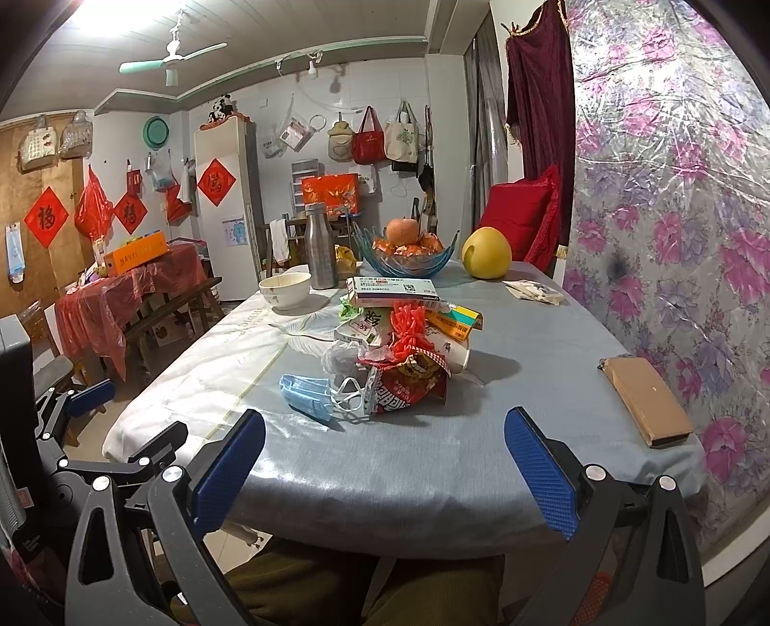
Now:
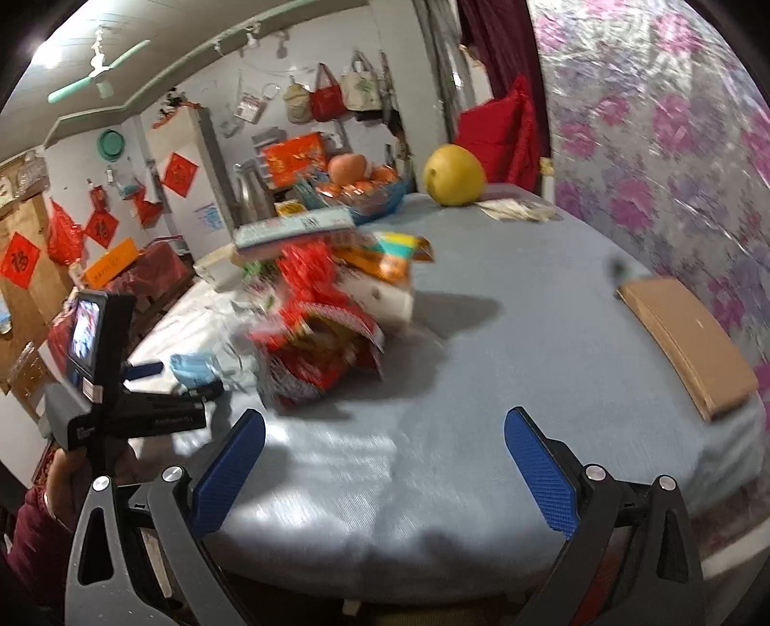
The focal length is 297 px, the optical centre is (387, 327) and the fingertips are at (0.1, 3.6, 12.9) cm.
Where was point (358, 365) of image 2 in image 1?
[432, 392]
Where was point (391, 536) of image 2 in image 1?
[462, 493]
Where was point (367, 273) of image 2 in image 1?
[441, 331]
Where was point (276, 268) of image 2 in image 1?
[379, 315]
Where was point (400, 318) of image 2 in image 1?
[461, 365]
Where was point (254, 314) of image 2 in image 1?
[359, 345]
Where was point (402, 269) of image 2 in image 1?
[465, 333]
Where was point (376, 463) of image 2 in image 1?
[448, 453]
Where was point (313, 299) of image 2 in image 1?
[416, 344]
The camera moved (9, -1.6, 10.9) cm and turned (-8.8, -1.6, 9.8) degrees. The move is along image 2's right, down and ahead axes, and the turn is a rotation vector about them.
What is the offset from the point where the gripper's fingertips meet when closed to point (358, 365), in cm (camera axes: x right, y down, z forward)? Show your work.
Same point in image 1: (432, 392)
Lens distortion: small
Without the rotation = (432, 392) rotated by (8.8, 1.6, -9.8) degrees = (446, 337)
Shift in x = 446 - 358 = 88 px
Pixels from centre = 446 - 387 = 59 px
Depth = (focal length * move right - pixels from centre * move ahead) / shift = (297 * 9 - 59 * 10.9) / 88 = (2673 - 643.1) / 88 = 2029.9 / 88 = 23.1 cm
Right of the camera = (x - centre x) * depth / focal length = (358 - 387) * 23.1 / 297 = -2.3 cm
Down from the camera = (y - centre y) * depth / focal length = (365 - 327) * 23.1 / 297 = 3.0 cm
From the fingertips = (right, down, depth) - fingertips = (-2.3, 3.0, 23.1) - (0.1, 3.6, 12.9) = (-2.4, -0.6, 10.2) cm
Between the fingers? no
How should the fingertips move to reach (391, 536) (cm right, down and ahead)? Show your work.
Same point in image 1: (462, 493)
Lens distortion: large, but it has little effect on this depth
Without the rotation = (462, 493) rotated by (8.8, 1.6, -9.8) degrees = (488, 424)
Shift in y = 424 - 536 = -112 px
Pixels from centre = 424 - 327 = 97 px
Depth = (focal length * move down - pixels from centre * move ahead) / shift = (297 * (-1.6) - 97 * 10.9) / (-112) = (-475.2 - 1057.3) / (-112) = -1532.5 / (-112) = 13.7 cm
Right of the camera: about 0.2 cm
Down from the camera: about 11.7 cm
From the fingertips = (right, down, depth) - fingertips = (0.2, 11.7, 13.7) - (0.1, 3.6, 12.9) = (0.1, 8.1, 0.8) cm
Between the fingers? no
